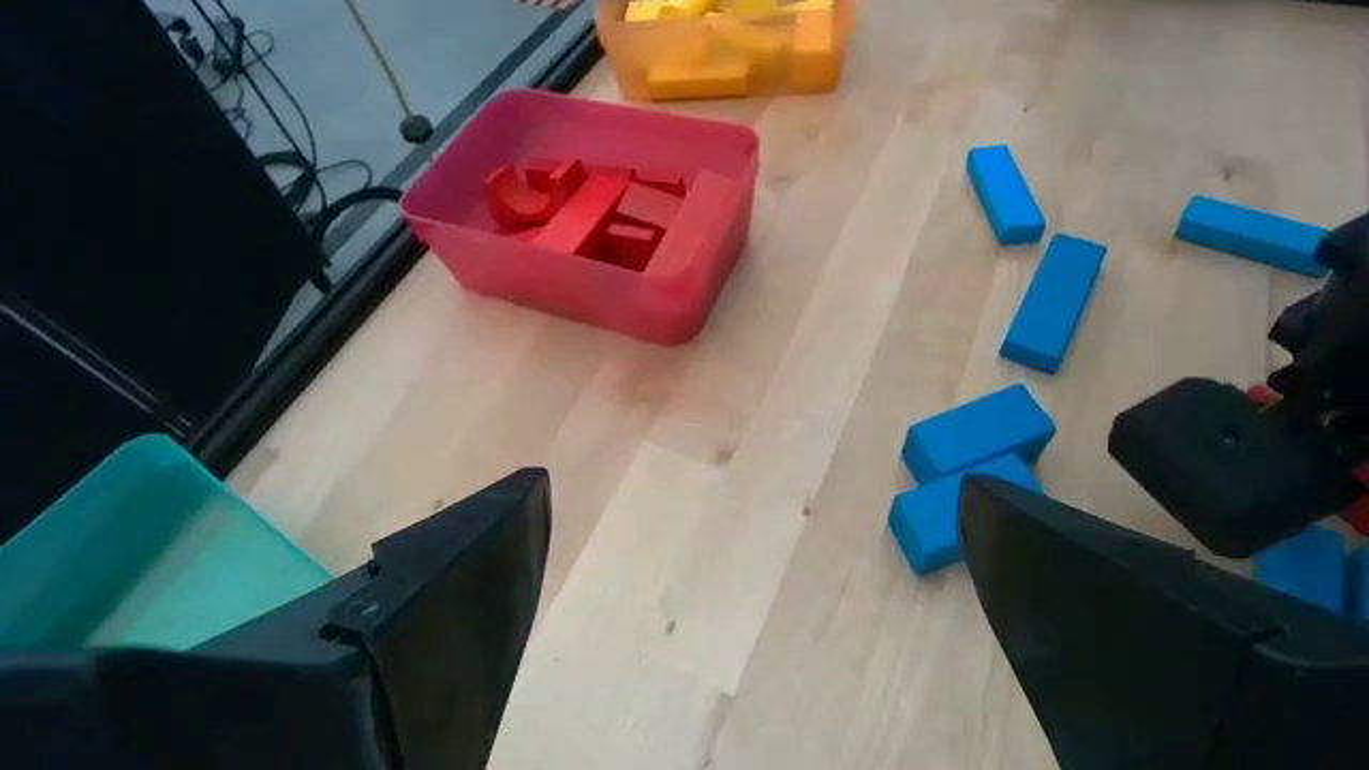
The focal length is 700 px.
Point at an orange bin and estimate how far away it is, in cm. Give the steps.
Location: (696, 50)
Edge pixels: (606, 50), (843, 50)
Span in pixels = 843 - 606 = 237 px
Actual span ≈ 17.3 cm
Distance from the camera = focal length * actual span / span in pixels = 700 * 17.3 / 237 = 51.1 cm
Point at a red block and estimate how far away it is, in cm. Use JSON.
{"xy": [578, 225], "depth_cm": 40.7}
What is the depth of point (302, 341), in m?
0.414
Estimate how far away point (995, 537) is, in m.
0.095
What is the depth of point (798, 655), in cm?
30.0
